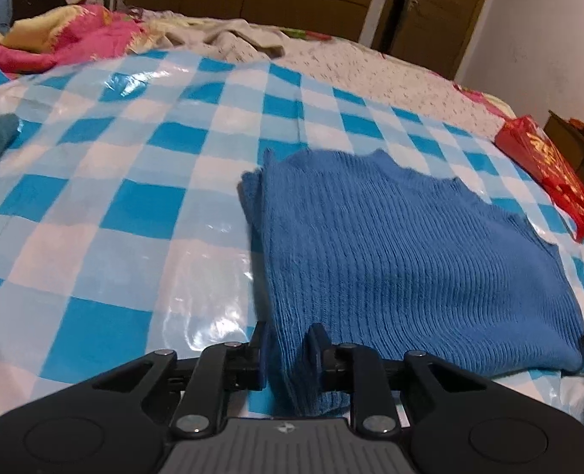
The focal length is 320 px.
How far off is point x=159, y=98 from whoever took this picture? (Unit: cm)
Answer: The distance between the lens and point x=159, y=98 is 34.5 centimetres.
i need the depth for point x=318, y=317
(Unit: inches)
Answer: Along the camera's viewing axis, point x=318, y=317 is 6.4 inches out.
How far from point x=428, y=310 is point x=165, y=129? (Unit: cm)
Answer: The 3D distance between point x=165, y=129 and point x=428, y=310 comes to 29.4 centimetres.
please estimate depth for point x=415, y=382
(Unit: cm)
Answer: From the lens, point x=415, y=382 is about 7.9 centimetres away.
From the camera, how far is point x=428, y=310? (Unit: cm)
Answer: Along the camera's viewing axis, point x=428, y=310 is 18.7 centimetres out.
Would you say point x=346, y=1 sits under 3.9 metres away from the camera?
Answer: Yes.
